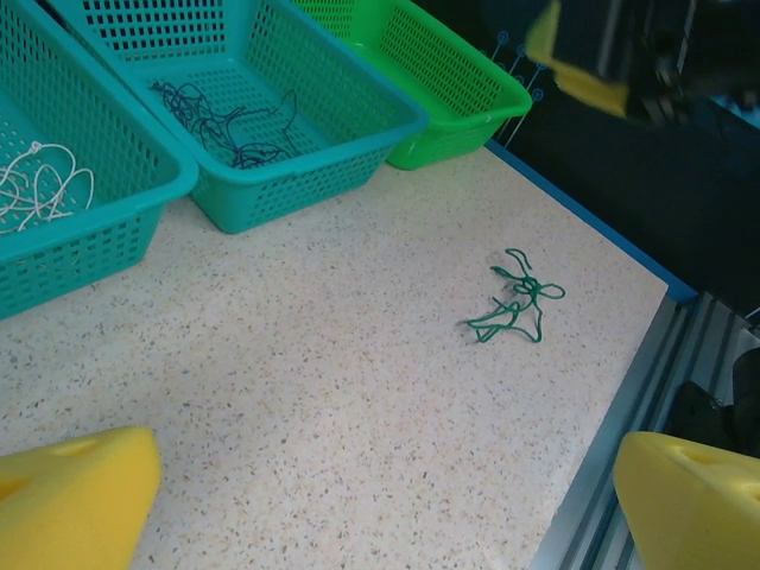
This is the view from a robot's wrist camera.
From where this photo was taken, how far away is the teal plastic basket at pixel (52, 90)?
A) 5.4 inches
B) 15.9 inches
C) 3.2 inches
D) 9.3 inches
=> B
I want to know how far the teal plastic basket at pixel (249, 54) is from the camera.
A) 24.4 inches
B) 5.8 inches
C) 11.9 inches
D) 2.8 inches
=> A
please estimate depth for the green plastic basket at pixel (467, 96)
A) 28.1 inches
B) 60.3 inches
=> A
